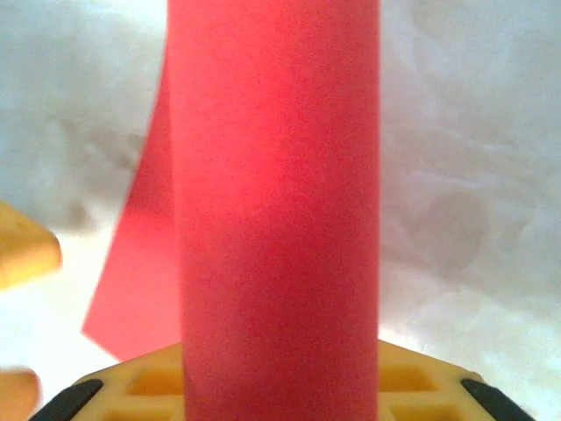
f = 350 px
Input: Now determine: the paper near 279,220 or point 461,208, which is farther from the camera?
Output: Point 461,208 sits farther back.
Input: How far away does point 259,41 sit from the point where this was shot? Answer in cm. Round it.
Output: The depth is 4 centimeters.
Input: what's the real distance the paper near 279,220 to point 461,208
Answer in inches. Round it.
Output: The distance is about 3 inches.
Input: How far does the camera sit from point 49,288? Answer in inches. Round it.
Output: Point 49,288 sits about 7 inches away.
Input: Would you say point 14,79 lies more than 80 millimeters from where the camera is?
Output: yep
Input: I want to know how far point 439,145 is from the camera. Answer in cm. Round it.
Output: About 11 centimeters from the camera.
